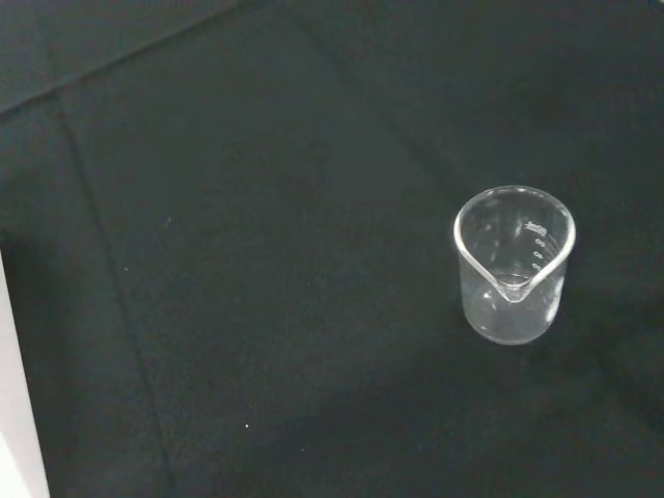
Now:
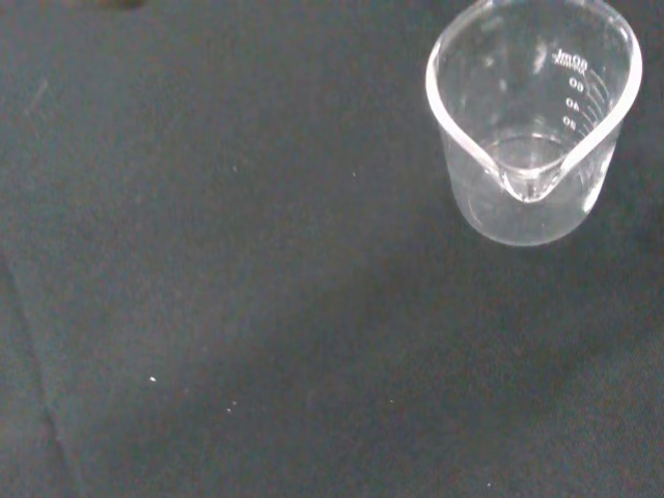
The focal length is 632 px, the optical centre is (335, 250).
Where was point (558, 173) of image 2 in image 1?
[530, 287]
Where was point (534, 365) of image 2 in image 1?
[517, 423]
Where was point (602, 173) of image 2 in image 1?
[557, 295]
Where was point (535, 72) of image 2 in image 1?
[516, 236]
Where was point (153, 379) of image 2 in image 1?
[245, 426]
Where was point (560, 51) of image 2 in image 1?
[530, 222]
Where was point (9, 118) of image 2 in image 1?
[142, 241]
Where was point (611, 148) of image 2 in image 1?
[561, 279]
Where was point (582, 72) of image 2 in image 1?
[543, 235]
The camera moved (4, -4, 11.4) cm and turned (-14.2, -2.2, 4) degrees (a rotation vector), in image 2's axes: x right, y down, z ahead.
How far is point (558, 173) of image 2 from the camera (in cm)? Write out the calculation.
Same point in image 1: (530, 287)
Lens distortion: small
Corrected for the turn = (530, 287) rotated by (14.2, 2.2, -4) degrees = (558, 113)
Parallax in y = 113 - 173 = -60 px
Pixels from centre = 113 - 250 = -137 px
Depth = (focal length × move down - pixels from centre × move ahead) / parallax = (632 × (-4) - (-137) × 11.4) / (-60) = (-2528 - (-1561.8)) / (-60) = -966.2 / (-60) = 16.1 cm
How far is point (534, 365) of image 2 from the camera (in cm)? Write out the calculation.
Same point in image 1: (517, 423)
Lens distortion: small
Corrected for the turn = (517, 423) rotated by (14.2, 2.2, -4) degrees = (543, 250)
Parallax in y = 250 - 365 = -115 px
Pixels from centre = 250 - 250 = 0 px
Depth = (focal length × move down - pixels from centre × move ahead) / parallax = (632 × (-4) - 0 × 11.4) / (-115) = (-2528 - 0) / (-115) = -2528 / (-115) = 22.0 cm
